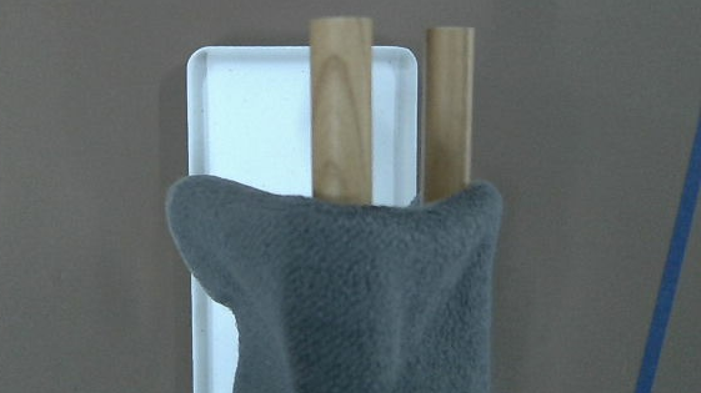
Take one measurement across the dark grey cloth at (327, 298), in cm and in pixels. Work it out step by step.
Actual span ≈ 7.3 cm
Endpoints: (211, 296), (489, 301)
Span in the image = √((489 - 211)² + (301 - 296)²) = 278 px
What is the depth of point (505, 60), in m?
0.319
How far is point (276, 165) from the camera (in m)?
0.295
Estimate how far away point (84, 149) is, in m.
0.276
